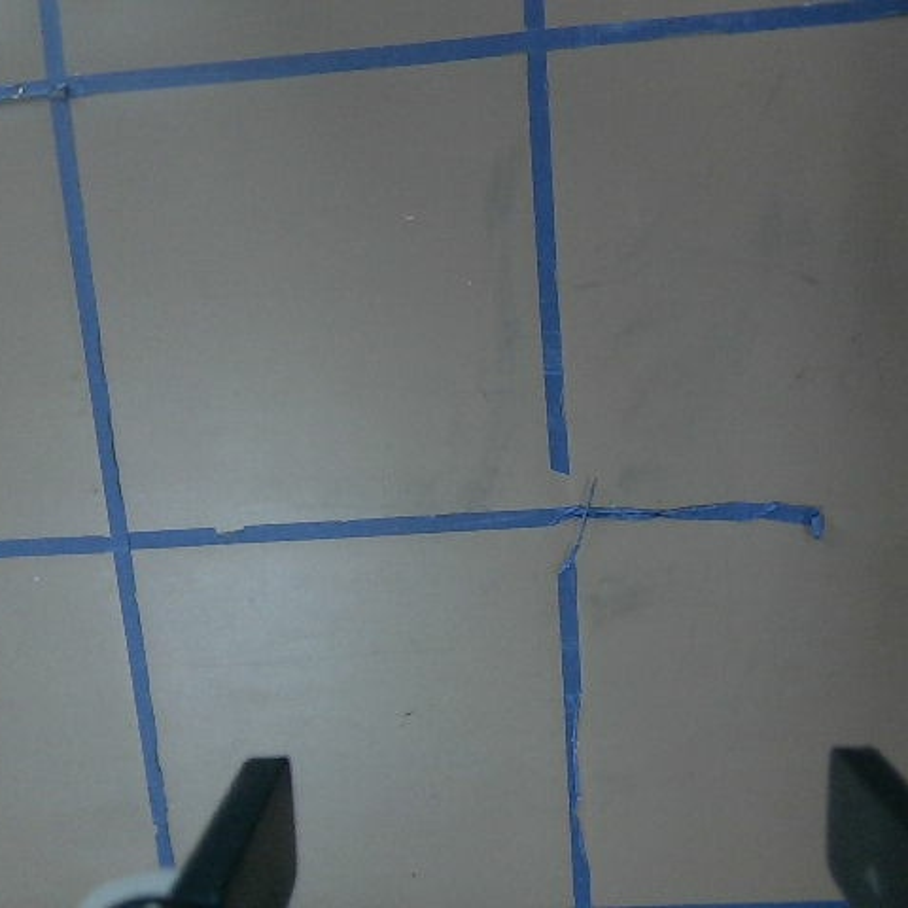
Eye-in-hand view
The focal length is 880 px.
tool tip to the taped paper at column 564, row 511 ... 30.8 cm
